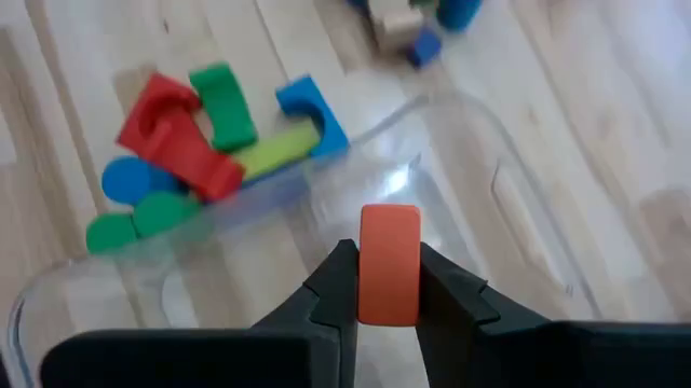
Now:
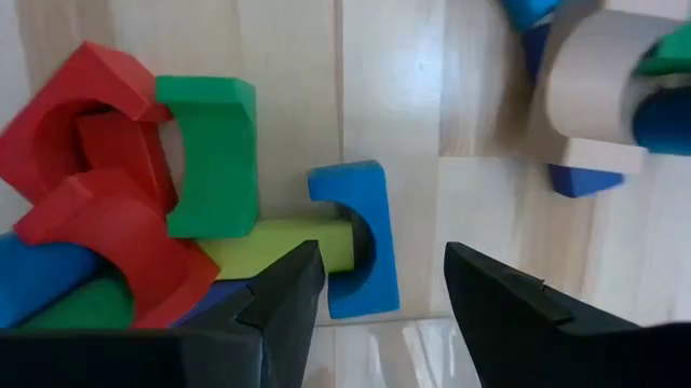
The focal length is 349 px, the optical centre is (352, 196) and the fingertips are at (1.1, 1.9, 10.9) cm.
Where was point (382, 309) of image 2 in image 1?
[340, 148]
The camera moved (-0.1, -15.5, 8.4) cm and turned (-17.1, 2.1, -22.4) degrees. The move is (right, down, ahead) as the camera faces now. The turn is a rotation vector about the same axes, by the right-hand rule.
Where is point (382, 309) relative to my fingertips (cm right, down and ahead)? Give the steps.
In image 1: (340, 148)
Lens distortion: small
Corrected for the turn = (340, 148) rotated by (17.1, -2.1, 22.4) degrees = (368, 33)
Shift in y = 33 - 309 = -276 px
Pixels from centre = 33 - 196 = -163 px
Depth = (focal length * move down - pixels from centre * move ahead) / shift = (349 * (-15.5) - (-163) * 8.4) / (-276) = (-5409.5 - (-1369.2)) / (-276) = -4040.3 / (-276) = 14.6 cm
Right of the camera = (x - centre x) * depth / focal length = (382 - 352) * 14.6 / 349 = 1.3 cm
Down from the camera = (y - centre y) * depth / focal length = (309 - 196) * 14.6 / 349 = 4.7 cm
Offset = (right, down, depth) - fingertips = (1.3, 4.7, 14.6) - (1.1, 1.9, 10.9) = (0.2, 2.8, 3.7) cm
Would the fingertips close on that exact spot? no
